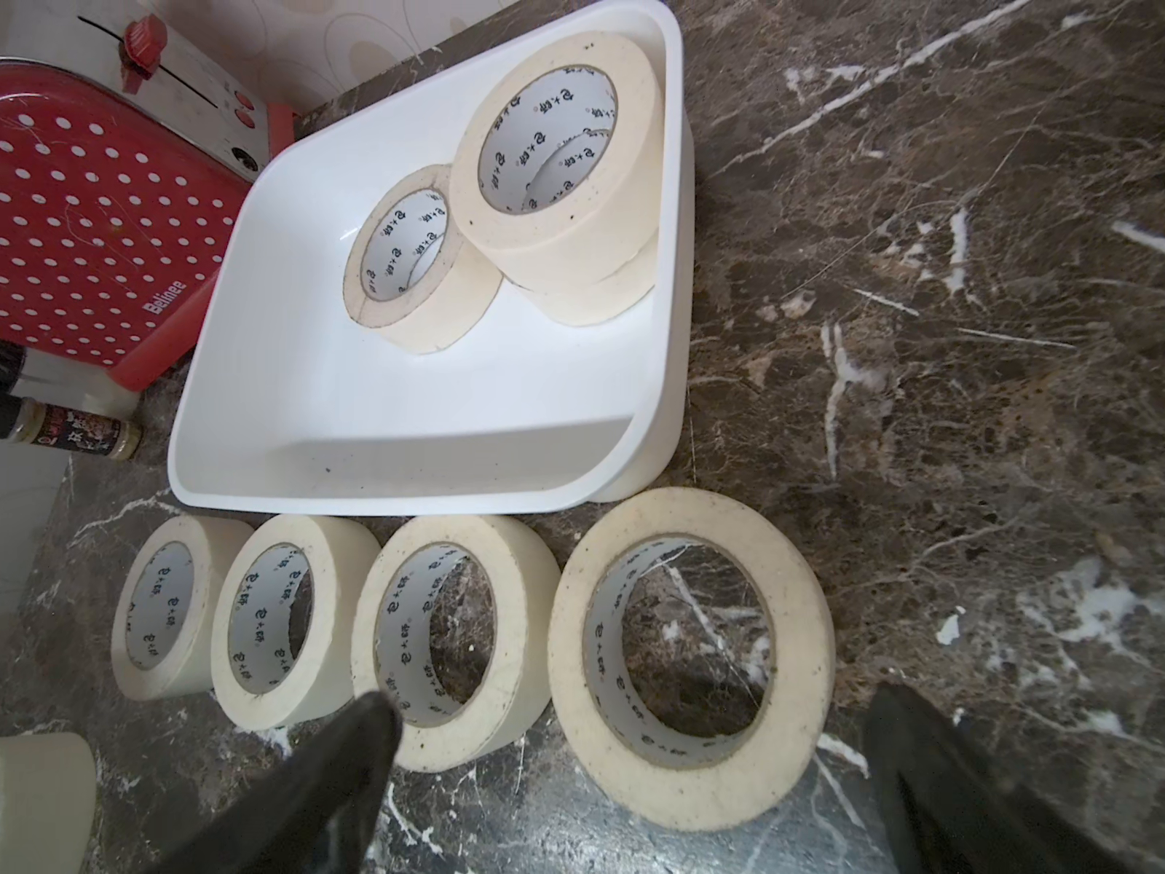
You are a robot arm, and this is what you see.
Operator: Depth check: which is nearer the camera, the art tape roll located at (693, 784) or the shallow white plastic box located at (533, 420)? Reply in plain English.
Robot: Between the art tape roll located at (693, 784) and the shallow white plastic box located at (533, 420), the one more in the foreground is the art tape roll.
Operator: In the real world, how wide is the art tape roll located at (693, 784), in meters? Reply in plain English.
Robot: The width across the art tape roll located at (693, 784) works out to 0.113 m.
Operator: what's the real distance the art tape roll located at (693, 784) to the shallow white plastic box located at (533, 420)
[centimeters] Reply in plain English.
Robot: distance from the art tape roll located at (693, 784) to the shallow white plastic box located at (533, 420) is roughly 18.9 cm
